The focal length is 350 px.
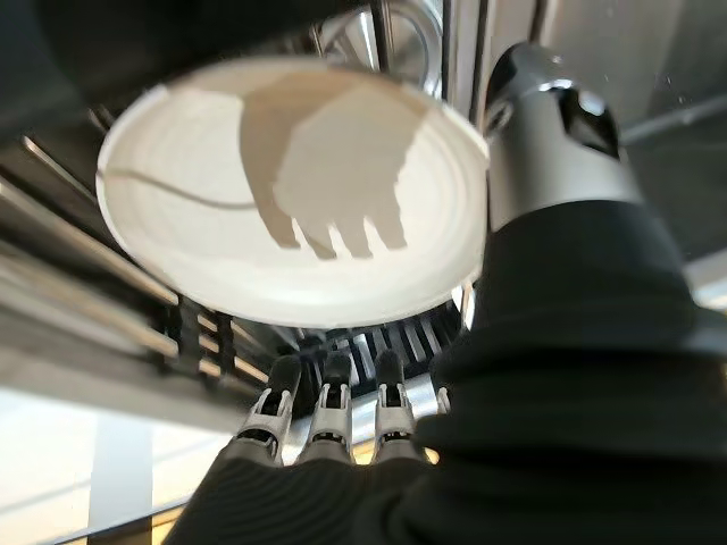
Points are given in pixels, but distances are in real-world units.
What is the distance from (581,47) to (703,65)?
0.198 m

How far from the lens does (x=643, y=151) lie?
45.8cm

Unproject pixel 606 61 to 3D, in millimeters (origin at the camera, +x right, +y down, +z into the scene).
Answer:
(291, -257, 414)

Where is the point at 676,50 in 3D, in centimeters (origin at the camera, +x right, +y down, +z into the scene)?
(38.5, -27.8, 42.1)

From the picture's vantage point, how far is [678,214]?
0.406 meters

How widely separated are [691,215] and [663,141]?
124 millimetres

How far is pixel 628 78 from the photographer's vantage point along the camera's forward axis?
17.12 inches

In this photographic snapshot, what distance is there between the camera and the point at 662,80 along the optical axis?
0.443 m

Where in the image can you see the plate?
[285, 204]

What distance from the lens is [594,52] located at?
0.403 m

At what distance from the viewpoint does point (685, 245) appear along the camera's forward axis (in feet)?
1.266

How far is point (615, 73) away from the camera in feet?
1.399

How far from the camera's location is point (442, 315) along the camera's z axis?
382 millimetres
